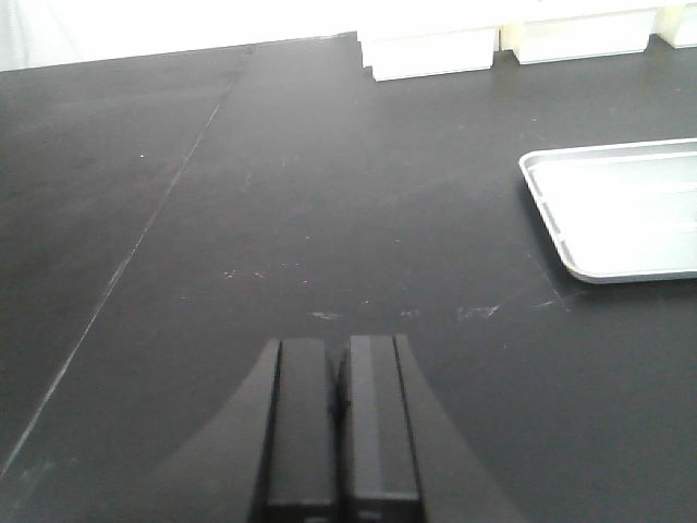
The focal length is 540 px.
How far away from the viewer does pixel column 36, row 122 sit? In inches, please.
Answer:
About 25.6 inches.
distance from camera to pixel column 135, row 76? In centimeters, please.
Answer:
Estimated at 75.7 centimeters.
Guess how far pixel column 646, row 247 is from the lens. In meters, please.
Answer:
0.317 meters from the camera.
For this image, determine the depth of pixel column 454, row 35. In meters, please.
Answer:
I'd say 0.548 meters.
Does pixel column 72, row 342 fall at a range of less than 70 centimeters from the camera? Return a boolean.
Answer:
true
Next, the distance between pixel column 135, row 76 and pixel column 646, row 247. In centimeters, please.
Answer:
Somewhere around 67.8 centimeters.
